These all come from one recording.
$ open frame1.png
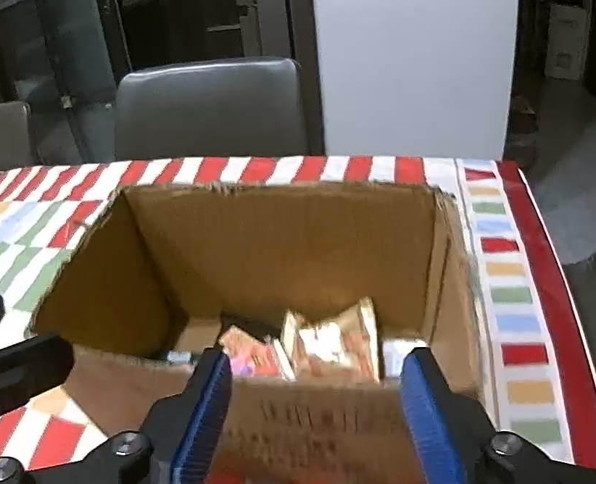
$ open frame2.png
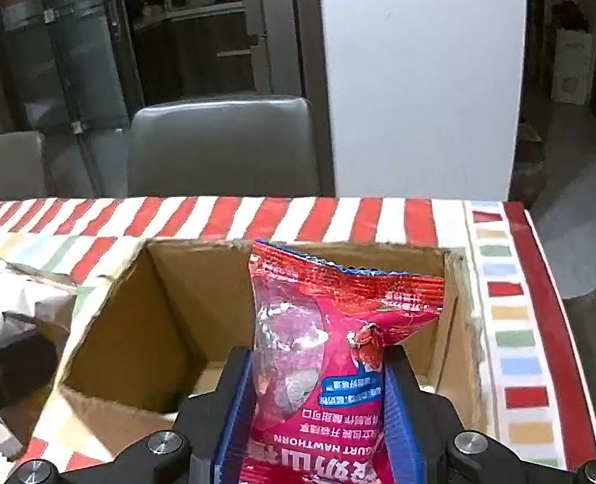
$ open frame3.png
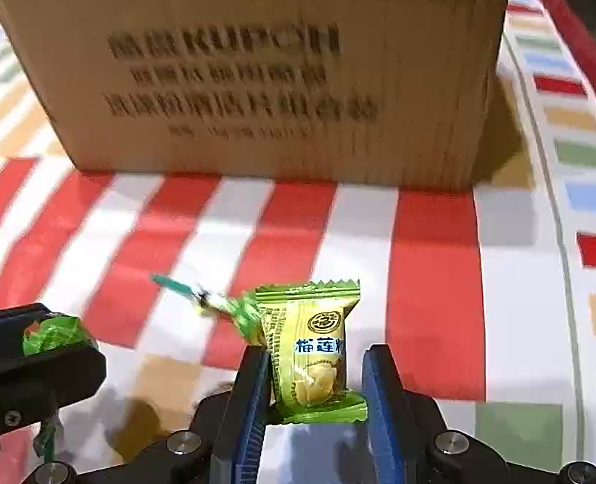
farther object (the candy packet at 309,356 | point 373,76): point 373,76
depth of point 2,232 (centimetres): 23.9
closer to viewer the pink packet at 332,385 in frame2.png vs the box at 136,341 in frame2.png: pink packet
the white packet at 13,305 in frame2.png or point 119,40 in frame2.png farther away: point 119,40 in frame2.png
